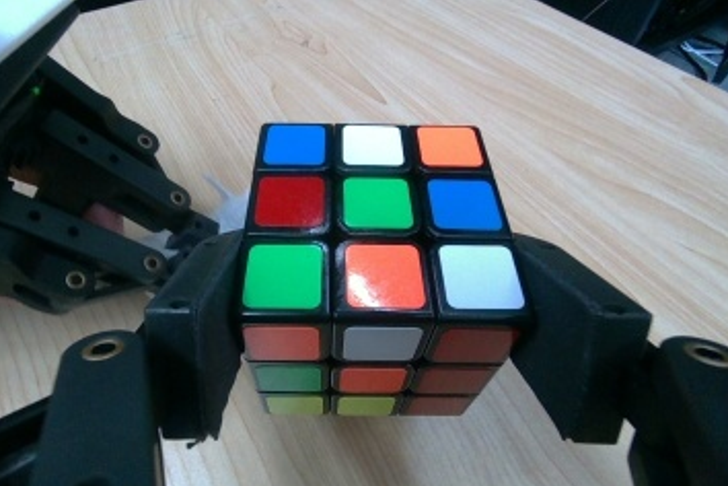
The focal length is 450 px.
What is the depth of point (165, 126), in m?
0.270
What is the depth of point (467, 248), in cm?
8.0
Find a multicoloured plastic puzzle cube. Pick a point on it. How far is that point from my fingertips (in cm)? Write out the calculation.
Where the fingertips would meet: pixel (363, 270), depth: about 11.2 cm
Multicoloured plastic puzzle cube: pixel (385, 305), depth: about 7.3 cm
Ahead = object depth - fingertip depth = 7.3 - 11.2 = -3.9 cm
Right of the fingertips: about 0.1 cm
Down from the fingertips: about 0.3 cm
Total distance = sqrt(ahead^2 + right^2 + down^2) = sqrt((-3.9)^2 + 0.1^2 + 0.3^2) = 3.9 cm
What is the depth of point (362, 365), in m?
0.086
